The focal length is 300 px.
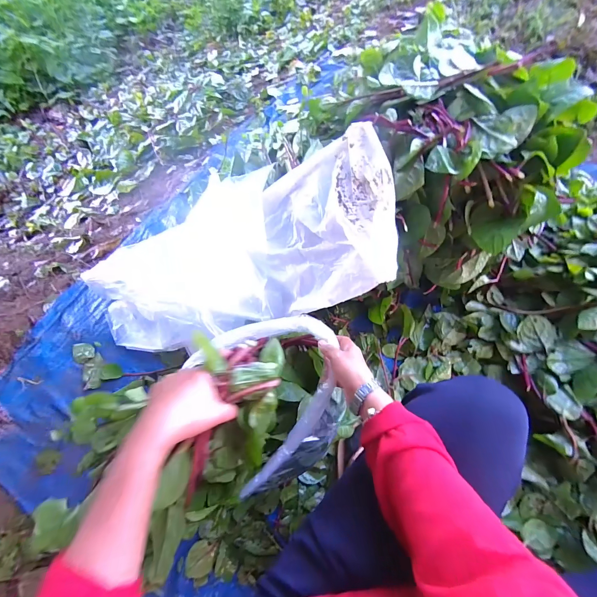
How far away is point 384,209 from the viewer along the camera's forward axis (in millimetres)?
474

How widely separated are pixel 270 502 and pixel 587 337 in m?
0.77

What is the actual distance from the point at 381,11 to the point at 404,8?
9.3 centimetres

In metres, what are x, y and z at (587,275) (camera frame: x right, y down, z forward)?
(0.611, -0.047, 0.626)

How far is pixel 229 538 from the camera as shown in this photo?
1.954 feet

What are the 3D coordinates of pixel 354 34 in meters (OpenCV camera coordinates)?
(0.222, -1.034, 1.209)

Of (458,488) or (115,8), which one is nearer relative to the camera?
(458,488)

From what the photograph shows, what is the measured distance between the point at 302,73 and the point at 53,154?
1244 millimetres

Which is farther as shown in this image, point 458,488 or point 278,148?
point 278,148

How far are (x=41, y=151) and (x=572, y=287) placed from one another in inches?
85.22

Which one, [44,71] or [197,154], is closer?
[197,154]

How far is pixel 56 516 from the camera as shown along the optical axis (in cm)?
36.6

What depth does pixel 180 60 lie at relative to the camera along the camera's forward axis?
1757 mm

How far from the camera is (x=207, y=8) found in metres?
1.72

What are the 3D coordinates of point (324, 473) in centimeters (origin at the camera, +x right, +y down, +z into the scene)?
(5.9, 39.5, 66.1)

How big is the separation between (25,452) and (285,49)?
1.69 m

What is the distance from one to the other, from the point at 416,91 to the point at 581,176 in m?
0.57

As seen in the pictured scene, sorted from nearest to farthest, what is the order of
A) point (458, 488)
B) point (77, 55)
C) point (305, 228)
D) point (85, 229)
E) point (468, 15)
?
point (458, 488) < point (305, 228) < point (85, 229) < point (468, 15) < point (77, 55)

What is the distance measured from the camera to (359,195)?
0.51 metres

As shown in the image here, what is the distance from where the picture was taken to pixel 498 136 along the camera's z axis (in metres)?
0.48

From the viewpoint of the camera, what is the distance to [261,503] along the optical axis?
0.63 meters

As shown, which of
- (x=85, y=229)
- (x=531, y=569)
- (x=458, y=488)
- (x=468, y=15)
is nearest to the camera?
(x=531, y=569)

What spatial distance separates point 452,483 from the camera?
284mm
